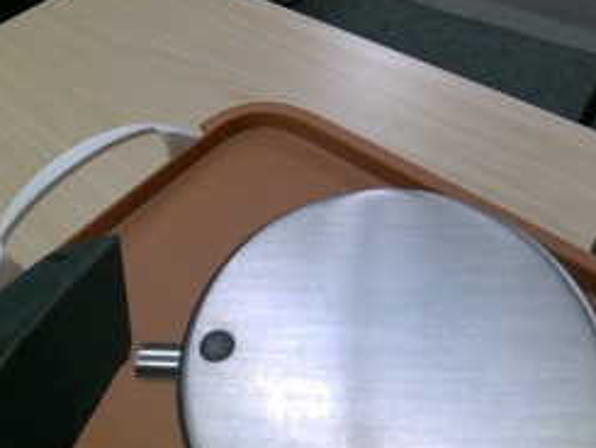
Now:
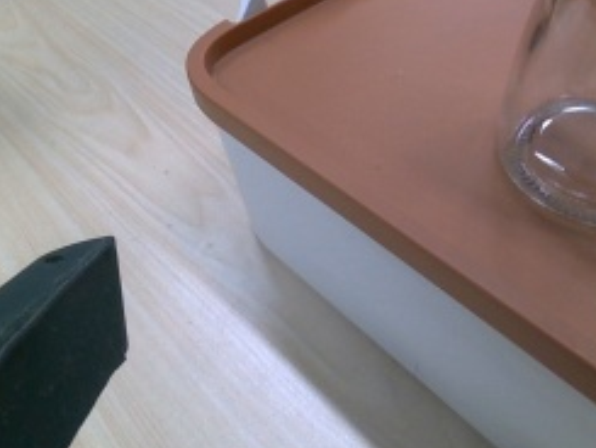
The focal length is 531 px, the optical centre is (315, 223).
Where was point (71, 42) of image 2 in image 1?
out of view
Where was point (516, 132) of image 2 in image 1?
out of view
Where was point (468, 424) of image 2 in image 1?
out of view
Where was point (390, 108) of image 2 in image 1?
[150, 438]
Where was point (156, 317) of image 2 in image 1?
out of view
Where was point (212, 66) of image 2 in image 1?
out of view
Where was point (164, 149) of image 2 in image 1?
out of view
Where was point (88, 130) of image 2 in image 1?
out of view
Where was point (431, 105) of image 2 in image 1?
hidden
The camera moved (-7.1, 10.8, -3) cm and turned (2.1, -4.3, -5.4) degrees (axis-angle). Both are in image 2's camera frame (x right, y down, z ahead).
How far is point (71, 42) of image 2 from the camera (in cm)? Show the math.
Same point in image 1: out of view, so can't triangulate
Depth by eye ≈ 42.0 cm
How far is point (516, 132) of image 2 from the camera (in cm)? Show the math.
Same point in image 1: out of view, so can't triangulate
Depth by eye ≈ 15.9 cm
